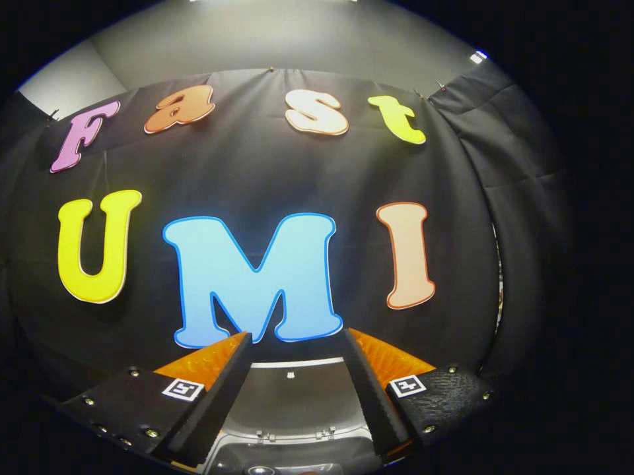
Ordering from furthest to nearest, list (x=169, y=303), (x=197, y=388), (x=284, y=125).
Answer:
(x=284, y=125) > (x=169, y=303) > (x=197, y=388)

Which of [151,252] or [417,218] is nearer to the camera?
[151,252]

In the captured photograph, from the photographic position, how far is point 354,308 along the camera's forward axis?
398mm

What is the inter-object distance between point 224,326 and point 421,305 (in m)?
0.442

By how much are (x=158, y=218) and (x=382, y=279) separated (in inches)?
18.78

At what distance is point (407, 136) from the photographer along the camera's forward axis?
21.99 inches

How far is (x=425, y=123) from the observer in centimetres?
62.1

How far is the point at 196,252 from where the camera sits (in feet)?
1.070

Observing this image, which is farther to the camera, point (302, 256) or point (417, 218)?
point (417, 218)

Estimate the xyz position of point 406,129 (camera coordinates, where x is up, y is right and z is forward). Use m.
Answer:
(0.403, 0.301, 0.568)

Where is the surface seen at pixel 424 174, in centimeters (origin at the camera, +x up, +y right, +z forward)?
(20.9, 31.6, 53.7)

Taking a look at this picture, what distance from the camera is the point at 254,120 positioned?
424 millimetres

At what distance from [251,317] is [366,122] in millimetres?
635

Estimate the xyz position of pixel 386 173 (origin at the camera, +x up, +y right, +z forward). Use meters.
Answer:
(0.182, 0.178, 0.493)

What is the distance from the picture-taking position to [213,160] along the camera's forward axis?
14.67 inches

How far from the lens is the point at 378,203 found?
18.26 inches

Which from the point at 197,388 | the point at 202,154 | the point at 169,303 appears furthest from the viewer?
the point at 202,154

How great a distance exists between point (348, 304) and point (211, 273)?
26.6 cm

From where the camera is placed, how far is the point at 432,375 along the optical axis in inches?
2.59

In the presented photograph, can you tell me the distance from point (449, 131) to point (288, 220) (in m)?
0.776

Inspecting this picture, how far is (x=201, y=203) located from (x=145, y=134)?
0.988ft

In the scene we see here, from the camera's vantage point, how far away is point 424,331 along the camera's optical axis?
442 millimetres
